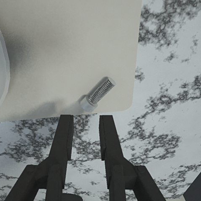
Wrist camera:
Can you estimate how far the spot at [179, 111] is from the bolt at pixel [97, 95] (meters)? Around 0.121 m.
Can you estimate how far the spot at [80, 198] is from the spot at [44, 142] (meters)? Around 0.214 m.
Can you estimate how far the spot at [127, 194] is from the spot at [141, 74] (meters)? Around 0.321 m.
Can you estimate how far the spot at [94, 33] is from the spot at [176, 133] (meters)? Around 0.196 m.
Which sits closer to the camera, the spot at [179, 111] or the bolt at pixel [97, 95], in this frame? The bolt at pixel [97, 95].
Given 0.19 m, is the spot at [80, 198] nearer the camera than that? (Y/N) N.
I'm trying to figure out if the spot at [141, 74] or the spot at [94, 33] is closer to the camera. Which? The spot at [94, 33].
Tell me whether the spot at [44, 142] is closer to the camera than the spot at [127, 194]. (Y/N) Y.
